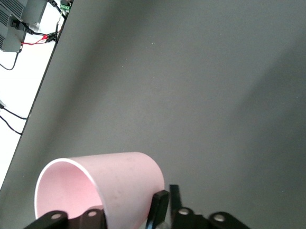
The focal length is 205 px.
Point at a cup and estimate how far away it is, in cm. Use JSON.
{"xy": [124, 176], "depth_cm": 13.4}
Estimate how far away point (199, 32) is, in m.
0.465
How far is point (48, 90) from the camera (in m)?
0.640
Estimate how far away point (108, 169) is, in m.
0.130
